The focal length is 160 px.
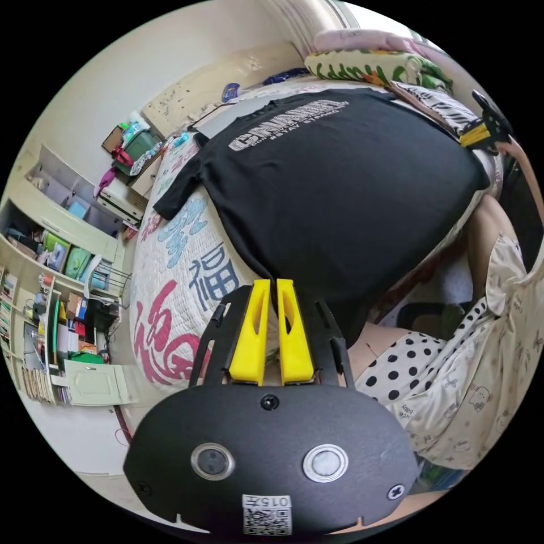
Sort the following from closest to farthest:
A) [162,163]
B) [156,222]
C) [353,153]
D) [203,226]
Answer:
1. [353,153]
2. [203,226]
3. [156,222]
4. [162,163]

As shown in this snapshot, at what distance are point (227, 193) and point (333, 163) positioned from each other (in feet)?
0.824

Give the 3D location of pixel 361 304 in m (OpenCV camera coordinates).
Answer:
(0.117, 0.036, 0.193)

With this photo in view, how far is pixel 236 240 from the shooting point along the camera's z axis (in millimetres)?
284

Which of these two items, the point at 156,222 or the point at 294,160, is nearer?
the point at 294,160

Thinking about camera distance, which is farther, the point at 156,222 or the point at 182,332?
the point at 156,222

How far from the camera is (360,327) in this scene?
0.212 metres

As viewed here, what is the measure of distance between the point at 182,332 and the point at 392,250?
1.292 ft

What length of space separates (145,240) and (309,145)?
0.640 m

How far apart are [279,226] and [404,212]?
210 millimetres

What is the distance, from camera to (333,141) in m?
0.284

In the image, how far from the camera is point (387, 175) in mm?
212

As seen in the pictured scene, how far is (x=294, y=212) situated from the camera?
0.254 m

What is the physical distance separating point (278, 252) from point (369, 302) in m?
0.154

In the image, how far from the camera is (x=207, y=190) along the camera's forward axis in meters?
0.397

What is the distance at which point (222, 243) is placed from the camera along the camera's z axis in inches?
12.42

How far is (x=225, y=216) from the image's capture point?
30.7 cm

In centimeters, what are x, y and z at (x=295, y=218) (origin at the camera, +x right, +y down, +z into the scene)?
(3.5, -9.7, 25.0)

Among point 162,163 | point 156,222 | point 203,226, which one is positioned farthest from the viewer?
point 162,163

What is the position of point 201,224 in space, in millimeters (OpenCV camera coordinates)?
(-189, -136, 374)

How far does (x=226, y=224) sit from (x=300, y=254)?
168 mm

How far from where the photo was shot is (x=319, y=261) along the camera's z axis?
0.217 meters
